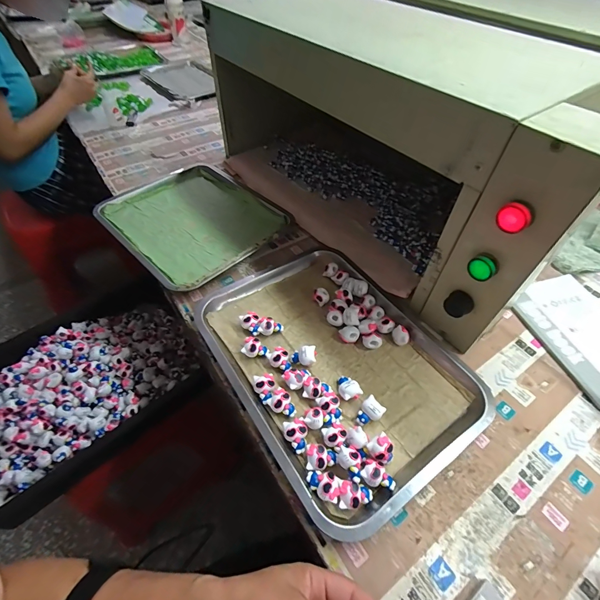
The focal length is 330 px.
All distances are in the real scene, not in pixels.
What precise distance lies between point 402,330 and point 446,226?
14.6cm

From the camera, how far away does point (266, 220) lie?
1.987 ft

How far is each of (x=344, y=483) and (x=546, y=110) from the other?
1.299 feet

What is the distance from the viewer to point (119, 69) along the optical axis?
1157 millimetres

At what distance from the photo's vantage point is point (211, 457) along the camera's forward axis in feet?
2.816

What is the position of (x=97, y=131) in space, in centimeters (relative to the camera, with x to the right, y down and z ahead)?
(-55.1, -45.8, 89.9)

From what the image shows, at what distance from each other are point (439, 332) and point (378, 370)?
11.0cm

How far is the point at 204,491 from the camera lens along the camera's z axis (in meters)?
0.875

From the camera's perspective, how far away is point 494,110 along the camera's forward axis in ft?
0.958

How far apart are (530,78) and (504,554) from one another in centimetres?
48.3

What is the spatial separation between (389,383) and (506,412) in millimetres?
146

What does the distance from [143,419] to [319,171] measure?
57.4 centimetres

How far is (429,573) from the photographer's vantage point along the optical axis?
30.7cm

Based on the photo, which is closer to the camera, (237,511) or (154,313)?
(154,313)

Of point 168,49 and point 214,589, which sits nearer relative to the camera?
point 214,589

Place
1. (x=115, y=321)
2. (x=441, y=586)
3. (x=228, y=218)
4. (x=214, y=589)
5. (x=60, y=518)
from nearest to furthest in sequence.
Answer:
(x=214, y=589) < (x=441, y=586) < (x=228, y=218) < (x=115, y=321) < (x=60, y=518)

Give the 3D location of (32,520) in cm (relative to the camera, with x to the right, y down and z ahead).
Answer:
(-68.7, 56.6, 84.8)

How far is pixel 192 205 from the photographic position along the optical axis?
2.162ft

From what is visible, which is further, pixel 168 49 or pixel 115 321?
pixel 168 49

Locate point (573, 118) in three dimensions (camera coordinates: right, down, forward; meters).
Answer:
(0.236, -0.157, 0.285)

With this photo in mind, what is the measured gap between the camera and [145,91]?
1194 mm

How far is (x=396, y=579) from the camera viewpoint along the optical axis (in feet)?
0.995

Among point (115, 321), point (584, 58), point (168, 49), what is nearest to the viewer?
point (584, 58)
